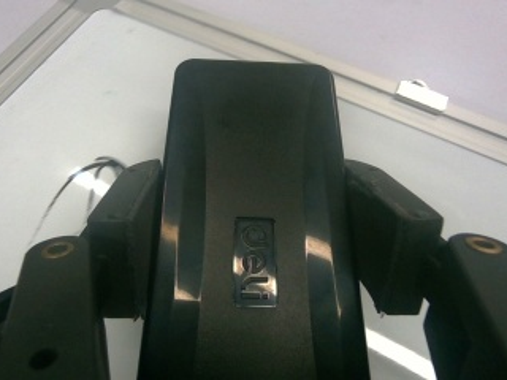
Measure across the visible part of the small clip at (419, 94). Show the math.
Physical size ≈ 2.1 cm
Edge pixels: (397, 85), (446, 105)
Size in the image = sqrt((446 - 397)^2 + (105 - 85)^2) = 53 px
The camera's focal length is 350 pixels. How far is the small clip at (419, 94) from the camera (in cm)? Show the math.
Depth = focal length * physical size / size in the image = 350 * 2.1 / 53 = 13.9 cm
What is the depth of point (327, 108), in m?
0.09
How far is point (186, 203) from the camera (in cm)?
8.0
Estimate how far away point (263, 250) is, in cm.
7.6
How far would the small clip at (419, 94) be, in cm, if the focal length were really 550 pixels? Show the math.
Depth = focal length * physical size / size in the image = 550 * 2.1 / 53 = 21.8 cm
